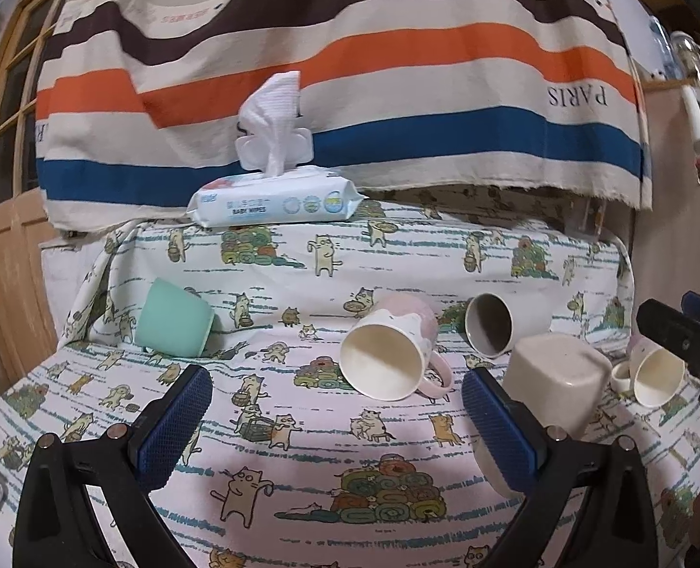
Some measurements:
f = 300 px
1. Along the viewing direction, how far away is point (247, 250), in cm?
35.4 cm
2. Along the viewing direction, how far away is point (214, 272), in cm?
36.2 cm
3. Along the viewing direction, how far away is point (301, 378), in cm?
29.7 cm
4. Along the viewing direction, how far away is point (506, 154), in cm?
32.1 cm
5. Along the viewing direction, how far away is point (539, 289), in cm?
39.3 cm
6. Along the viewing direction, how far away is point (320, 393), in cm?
27.5 cm
